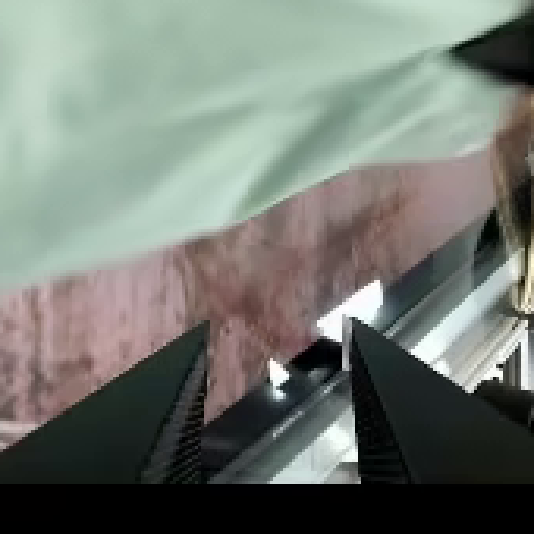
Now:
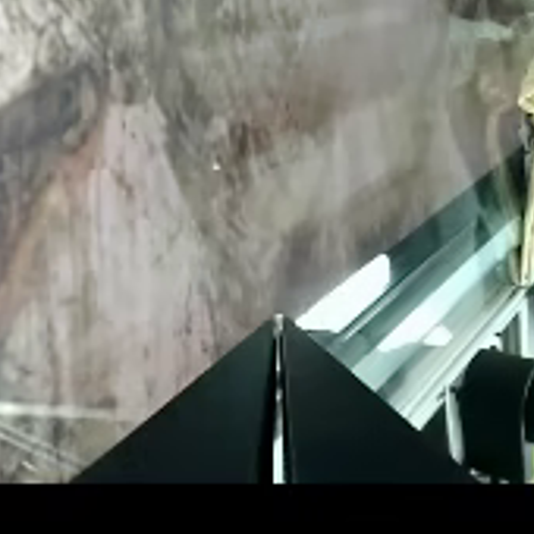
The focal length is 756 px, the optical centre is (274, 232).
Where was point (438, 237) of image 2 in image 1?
[443, 268]
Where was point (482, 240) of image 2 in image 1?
[486, 272]
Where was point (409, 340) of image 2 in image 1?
hidden
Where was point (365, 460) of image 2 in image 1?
on the gripper
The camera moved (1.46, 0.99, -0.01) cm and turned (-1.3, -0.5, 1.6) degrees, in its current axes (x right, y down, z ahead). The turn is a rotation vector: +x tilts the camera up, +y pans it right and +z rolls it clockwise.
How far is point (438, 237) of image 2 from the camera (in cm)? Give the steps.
In image 1: (443, 268)
Lens distortion: small
With the camera's turn undone = (443, 268) rotated by (1.3, 0.5, -1.6) degrees = (451, 246)
Disparity in x = 451 - 438 = 13 px
Pixels from centre = 451 - 274 = 177 px
Depth = (focal length * move right - pixels from centre * move ahead) / disparity = (756 * 1.46 - 177 * (-0.01)) / 13 = (1103.76 - (-1.77)) / 13 = 1105.53 / 13 = 85.0 cm
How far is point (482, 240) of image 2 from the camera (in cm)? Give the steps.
In image 1: (486, 272)
Lens distortion: small
With the camera's turn undone = (486, 272) rotated by (1.3, 0.5, -1.6) degrees = (494, 249)
Disparity in x = 494 - 482 = 12 px
Pixels from centre = 494 - 274 = 220 px
Depth = (focal length * move right - pixels from centre * move ahead) / disparity = (756 * 1.46 - 220 * (-0.01)) / 12 = (1103.76 - (-2.2)) / 12 = 1105.96 / 12 = 92.2 cm
